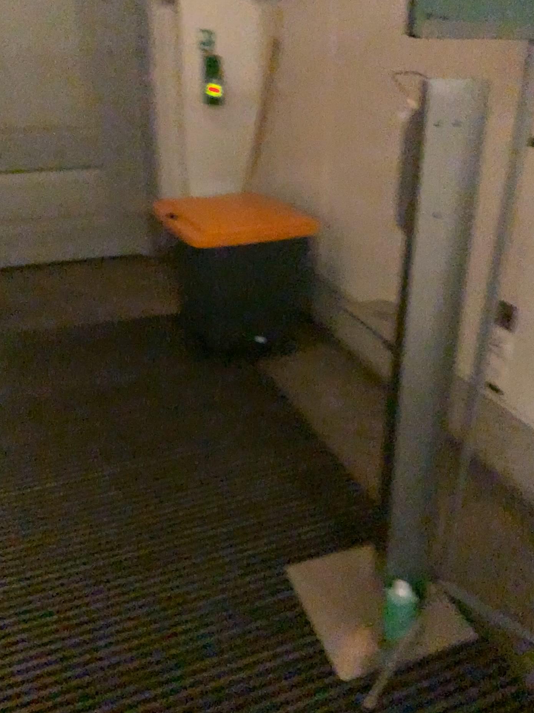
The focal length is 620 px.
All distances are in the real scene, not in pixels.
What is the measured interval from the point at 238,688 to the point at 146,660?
0.81 feet

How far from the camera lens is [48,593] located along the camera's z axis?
173 centimetres

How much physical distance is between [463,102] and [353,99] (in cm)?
156

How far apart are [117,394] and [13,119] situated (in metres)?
2.39

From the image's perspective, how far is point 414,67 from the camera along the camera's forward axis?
2.17 meters

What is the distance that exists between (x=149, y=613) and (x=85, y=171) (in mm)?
3473

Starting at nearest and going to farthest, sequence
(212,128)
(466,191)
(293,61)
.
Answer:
(466,191) → (293,61) → (212,128)

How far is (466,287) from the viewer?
2.06m

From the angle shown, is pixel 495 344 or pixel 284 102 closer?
pixel 495 344

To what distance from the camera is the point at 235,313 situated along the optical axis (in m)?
2.97

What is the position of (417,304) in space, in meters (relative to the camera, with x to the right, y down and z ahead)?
(0.32, -0.11, 1.33)

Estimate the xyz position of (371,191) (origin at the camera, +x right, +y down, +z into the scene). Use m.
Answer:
(0.43, -0.68, 2.56)

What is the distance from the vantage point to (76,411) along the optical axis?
258 centimetres

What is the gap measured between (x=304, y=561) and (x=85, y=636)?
0.64 meters

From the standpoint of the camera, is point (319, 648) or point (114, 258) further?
point (114, 258)

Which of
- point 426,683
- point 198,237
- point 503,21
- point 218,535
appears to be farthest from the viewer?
point 198,237

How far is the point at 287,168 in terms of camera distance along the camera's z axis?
3.24 meters

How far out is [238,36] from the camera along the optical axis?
11.4 feet

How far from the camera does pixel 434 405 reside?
1.48m

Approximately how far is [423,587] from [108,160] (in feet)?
12.1

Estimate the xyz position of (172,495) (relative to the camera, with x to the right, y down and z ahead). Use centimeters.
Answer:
(-32, 47, 212)

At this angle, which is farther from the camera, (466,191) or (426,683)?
(426,683)

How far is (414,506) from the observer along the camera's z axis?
1.56m
